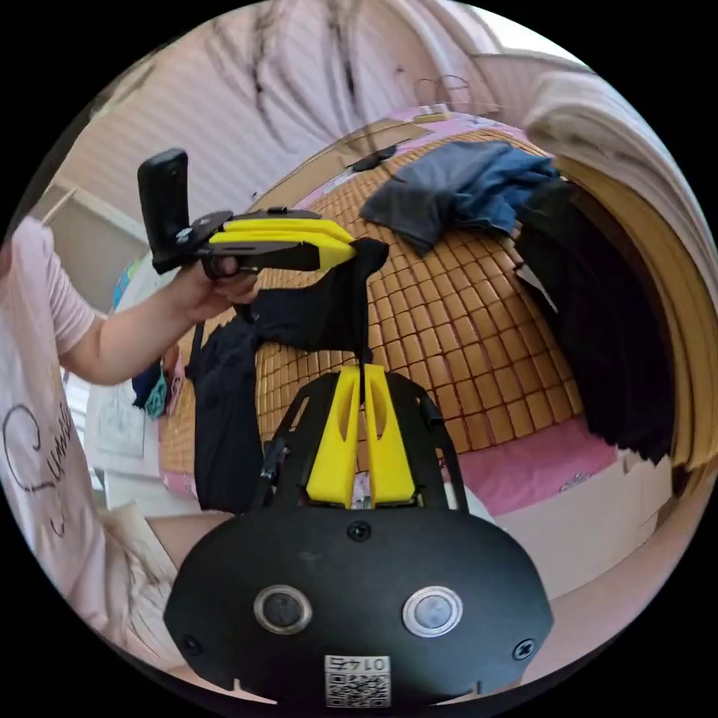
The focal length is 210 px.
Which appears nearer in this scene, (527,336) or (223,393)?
(527,336)

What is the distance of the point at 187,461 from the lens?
0.642m

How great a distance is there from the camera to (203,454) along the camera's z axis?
544 mm

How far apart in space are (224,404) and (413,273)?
1.941 feet

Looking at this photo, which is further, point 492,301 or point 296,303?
point 296,303

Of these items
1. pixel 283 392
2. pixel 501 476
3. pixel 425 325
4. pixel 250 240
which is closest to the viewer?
pixel 250 240

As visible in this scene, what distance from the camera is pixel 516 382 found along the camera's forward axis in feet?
0.718

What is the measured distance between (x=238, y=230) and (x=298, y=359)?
1.037 feet

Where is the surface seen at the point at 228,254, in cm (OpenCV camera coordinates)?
(-9.1, -7.7, 11.5)

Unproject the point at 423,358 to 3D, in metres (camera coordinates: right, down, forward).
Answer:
(0.091, -0.012, 0.294)

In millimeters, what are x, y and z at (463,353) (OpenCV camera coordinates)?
(141, -18, 267)

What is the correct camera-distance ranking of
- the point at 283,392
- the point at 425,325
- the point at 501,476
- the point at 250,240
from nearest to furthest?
the point at 250,240 → the point at 501,476 → the point at 425,325 → the point at 283,392

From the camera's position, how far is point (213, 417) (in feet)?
1.797

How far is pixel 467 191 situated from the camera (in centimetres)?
25.6

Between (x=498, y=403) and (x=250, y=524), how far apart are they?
27.2 centimetres

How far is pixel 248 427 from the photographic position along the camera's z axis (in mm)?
445

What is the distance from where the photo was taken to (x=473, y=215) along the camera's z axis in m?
0.257

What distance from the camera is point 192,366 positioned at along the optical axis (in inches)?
28.58

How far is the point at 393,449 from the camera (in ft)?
0.233

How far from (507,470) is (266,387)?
480mm

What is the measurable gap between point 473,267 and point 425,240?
3.84 inches

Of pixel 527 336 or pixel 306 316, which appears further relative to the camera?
pixel 306 316

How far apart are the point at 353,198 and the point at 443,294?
1.628 ft
